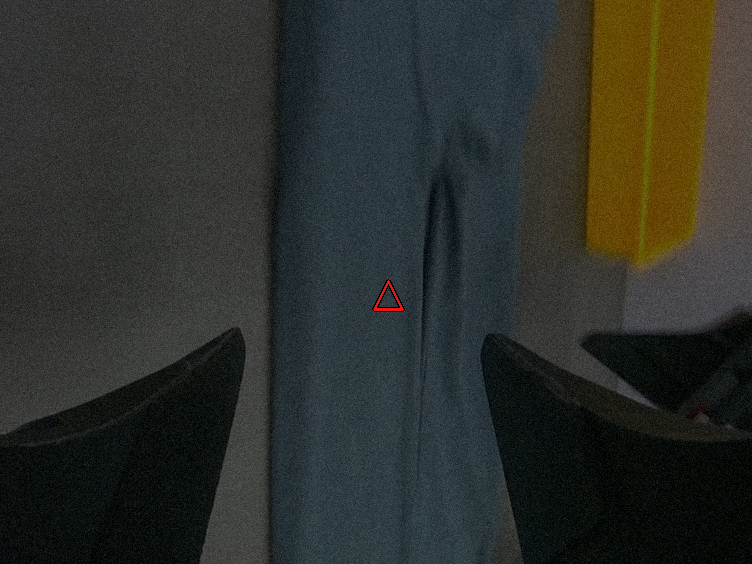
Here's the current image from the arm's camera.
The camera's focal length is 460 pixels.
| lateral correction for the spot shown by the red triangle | 11 mm to the right |
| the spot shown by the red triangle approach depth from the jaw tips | 104 mm |
